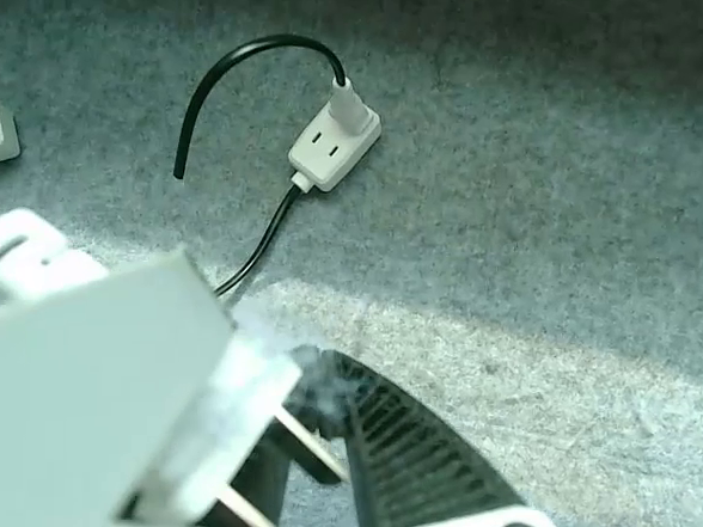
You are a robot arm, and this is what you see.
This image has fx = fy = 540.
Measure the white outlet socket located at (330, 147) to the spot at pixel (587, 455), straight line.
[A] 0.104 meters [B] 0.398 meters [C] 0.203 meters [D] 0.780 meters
C

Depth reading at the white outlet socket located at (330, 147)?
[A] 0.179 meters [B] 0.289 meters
B

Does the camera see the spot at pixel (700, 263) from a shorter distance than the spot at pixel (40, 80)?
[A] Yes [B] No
A

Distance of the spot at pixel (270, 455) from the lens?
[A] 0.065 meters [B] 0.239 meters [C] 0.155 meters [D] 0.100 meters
D

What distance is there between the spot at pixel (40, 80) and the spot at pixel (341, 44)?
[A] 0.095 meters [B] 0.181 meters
B

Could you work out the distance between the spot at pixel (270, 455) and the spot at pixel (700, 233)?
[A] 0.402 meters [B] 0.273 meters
B

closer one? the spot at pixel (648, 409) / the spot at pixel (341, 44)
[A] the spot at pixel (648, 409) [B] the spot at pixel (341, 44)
A

